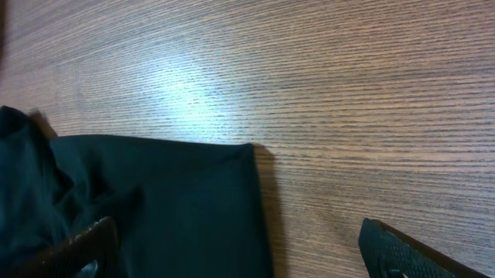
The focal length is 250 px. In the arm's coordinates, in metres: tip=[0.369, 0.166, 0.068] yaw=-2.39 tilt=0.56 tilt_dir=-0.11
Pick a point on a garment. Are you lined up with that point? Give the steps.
Garment: pixel (175, 188)
Spot straight below the gripper: (290, 188)
Error right in the picture ≈ -0.090 m
Error up in the picture ≈ -0.007 m
Picture right, in the arm's axes = (cos(yaw), sin(yaw)) = (cos(-2.39), sin(-2.39)) = (-0.731, -0.683)
Picture up, in the arm's axes = (-sin(yaw), cos(yaw)) = (0.683, -0.731)
Move = error right * picture right + error up * picture up = -0.090 * (-0.731, -0.683) + (-0.007) * (0.683, -0.731) = (0.061, 0.067) m
Target = tip + move = (0.369, 0.166) + (0.061, 0.067) = (0.430, 0.233) m
Distance to move = sqrt(0.061^2 + 0.067^2) = 0.091 m
Lined up (within 0.02 m)? 0.091 >= 0.02, so no
